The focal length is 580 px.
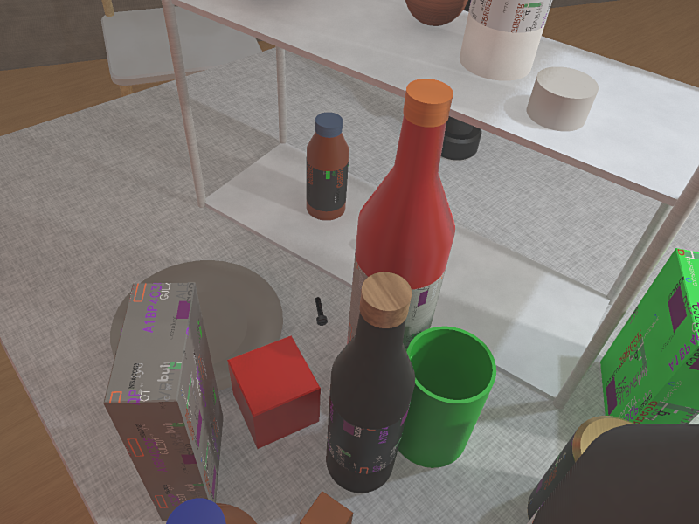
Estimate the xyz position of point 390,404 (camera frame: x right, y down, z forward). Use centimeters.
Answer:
(2.7, 9.6, 39.5)

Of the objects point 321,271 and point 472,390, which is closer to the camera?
point 472,390

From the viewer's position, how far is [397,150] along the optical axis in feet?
1.322

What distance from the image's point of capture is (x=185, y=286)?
1.295 ft

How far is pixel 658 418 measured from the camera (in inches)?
19.03

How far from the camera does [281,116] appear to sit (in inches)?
30.87

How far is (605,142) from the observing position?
1.372 ft

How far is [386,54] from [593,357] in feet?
1.017

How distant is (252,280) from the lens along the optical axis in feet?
2.078

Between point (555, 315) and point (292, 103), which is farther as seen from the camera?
point (292, 103)

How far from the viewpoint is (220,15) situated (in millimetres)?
521

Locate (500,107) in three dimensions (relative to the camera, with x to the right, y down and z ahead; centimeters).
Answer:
(11.4, -11.7, 44.2)

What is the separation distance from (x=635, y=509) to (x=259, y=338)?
1.322 ft

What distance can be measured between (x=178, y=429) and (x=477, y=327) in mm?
351

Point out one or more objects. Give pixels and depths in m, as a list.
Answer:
- box [167,396]: 0.338 m
- mug [448,376]: 0.526 m
- cube [274,390]: 0.490 m
- bottle [370,389]: 0.386 m

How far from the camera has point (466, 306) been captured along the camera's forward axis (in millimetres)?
634

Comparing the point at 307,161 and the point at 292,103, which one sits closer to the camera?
the point at 307,161

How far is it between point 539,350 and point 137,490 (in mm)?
401
